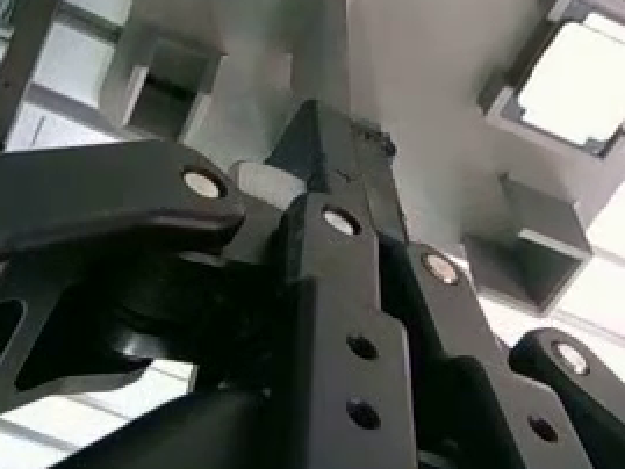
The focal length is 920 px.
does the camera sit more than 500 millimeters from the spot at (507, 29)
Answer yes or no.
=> No.
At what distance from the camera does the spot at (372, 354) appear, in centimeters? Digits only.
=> 9.8
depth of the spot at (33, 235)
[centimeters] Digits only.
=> 9.2
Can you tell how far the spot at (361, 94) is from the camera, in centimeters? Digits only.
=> 31.6
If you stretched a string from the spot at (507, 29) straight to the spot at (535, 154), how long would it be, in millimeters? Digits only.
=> 59
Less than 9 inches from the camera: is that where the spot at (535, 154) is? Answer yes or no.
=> No.
